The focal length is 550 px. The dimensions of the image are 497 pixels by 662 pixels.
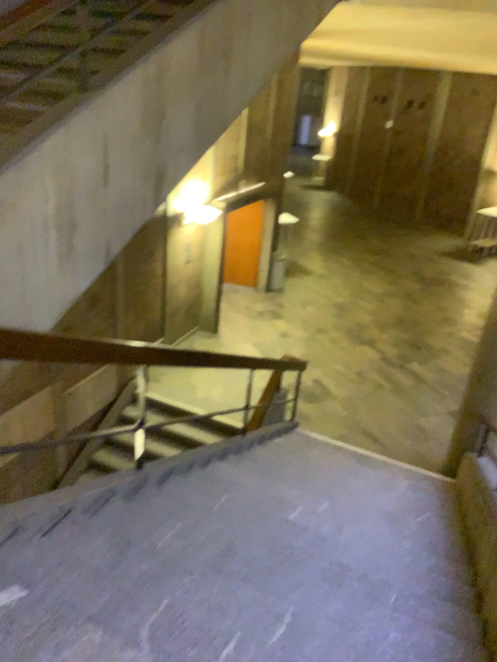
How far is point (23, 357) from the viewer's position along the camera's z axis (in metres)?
2.12

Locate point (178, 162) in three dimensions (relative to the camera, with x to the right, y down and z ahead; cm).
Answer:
(-40, -94, 322)

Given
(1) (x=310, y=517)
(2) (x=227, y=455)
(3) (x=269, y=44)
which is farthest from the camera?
(2) (x=227, y=455)

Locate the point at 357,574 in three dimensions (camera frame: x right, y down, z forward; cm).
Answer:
(56, 127, 281)

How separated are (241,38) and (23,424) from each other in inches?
106

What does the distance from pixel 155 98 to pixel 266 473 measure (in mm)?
2779

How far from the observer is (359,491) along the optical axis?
14.7 ft

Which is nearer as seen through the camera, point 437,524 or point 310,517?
point 310,517

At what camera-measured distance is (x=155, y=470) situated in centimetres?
352

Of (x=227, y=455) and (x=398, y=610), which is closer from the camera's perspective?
(x=398, y=610)

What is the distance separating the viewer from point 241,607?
2.16 metres

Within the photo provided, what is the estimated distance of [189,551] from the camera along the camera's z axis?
258 cm

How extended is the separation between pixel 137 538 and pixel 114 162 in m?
1.77

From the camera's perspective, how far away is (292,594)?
7.85ft

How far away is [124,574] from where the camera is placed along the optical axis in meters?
2.21

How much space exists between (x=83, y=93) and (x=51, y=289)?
90 cm

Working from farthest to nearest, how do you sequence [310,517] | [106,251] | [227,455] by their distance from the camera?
1. [227,455]
2. [310,517]
3. [106,251]

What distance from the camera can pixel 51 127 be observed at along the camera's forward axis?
2.28m

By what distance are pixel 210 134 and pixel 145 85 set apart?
0.81 m

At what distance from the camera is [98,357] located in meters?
2.52

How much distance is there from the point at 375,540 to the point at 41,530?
2.03 metres

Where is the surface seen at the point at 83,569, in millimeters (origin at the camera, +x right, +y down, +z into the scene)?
(-645, 960, 2170)
